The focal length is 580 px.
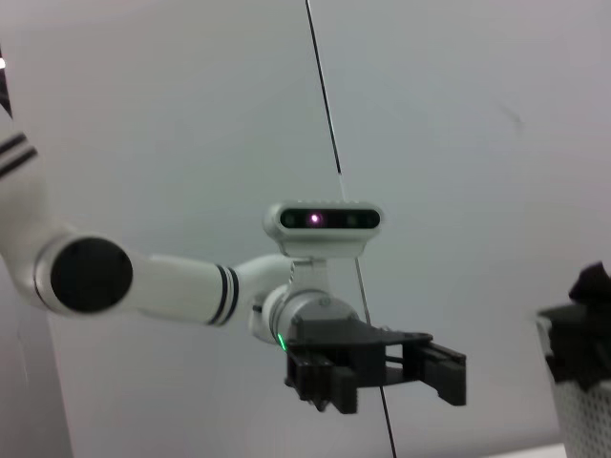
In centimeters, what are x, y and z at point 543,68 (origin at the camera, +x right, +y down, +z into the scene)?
(29.2, -20.5, 73.6)

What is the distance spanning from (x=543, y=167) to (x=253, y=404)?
1.558 ft

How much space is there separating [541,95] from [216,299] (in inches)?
19.88

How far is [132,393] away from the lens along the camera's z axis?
2.423 feet

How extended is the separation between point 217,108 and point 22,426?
1051 mm

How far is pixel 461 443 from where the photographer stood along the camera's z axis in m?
0.74

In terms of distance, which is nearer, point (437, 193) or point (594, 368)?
point (594, 368)

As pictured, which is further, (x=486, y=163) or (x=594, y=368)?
(x=486, y=163)

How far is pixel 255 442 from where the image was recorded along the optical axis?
74.0cm

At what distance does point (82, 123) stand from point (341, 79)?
0.33 metres

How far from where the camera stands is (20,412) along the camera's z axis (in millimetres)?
1376

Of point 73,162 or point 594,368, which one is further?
point 73,162

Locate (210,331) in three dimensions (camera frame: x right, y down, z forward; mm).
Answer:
(-130, 129, 740)

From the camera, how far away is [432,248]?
2.420ft

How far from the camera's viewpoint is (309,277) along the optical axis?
1.520 ft

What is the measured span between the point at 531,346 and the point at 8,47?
76.3 cm

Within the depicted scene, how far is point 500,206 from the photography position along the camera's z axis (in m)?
0.74

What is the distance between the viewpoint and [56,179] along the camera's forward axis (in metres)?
0.73

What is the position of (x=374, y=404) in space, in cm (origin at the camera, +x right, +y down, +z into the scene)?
(8.0, 22.2, 74.4)

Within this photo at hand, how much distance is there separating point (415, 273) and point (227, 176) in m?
0.27

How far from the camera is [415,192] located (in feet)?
2.42
